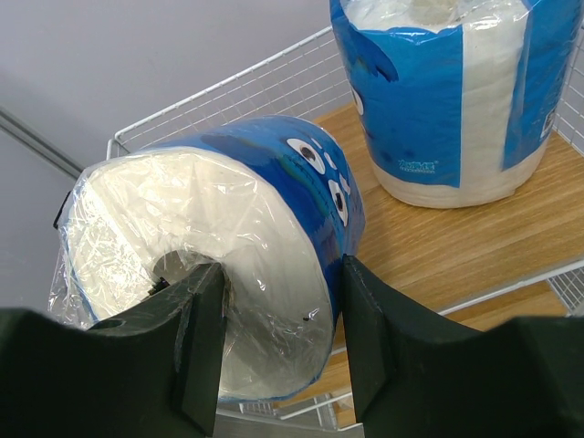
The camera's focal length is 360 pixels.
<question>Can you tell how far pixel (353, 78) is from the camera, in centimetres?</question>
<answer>Approximately 17.0 cm.</answer>
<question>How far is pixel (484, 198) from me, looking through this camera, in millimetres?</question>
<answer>Its depth is about 204 mm.</answer>
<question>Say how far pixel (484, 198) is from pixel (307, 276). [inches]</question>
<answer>Around 5.6 in, point to point.</answer>
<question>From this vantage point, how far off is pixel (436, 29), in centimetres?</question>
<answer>Around 13.2 cm.</answer>
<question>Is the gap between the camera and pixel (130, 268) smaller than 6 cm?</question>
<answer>no</answer>
